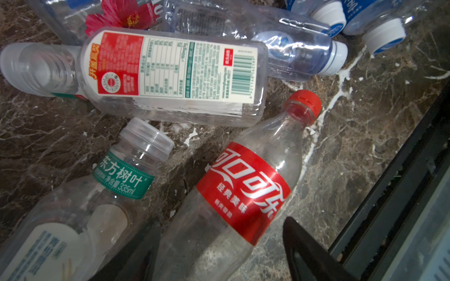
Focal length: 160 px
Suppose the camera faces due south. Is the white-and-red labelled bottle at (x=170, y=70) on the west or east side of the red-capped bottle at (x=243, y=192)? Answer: east
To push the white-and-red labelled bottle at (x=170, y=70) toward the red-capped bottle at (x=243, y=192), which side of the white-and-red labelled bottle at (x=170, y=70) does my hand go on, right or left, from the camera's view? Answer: left
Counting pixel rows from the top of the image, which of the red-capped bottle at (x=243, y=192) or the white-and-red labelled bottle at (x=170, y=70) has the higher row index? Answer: the red-capped bottle
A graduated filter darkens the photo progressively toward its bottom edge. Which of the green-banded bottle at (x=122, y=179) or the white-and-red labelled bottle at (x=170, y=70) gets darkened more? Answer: the green-banded bottle
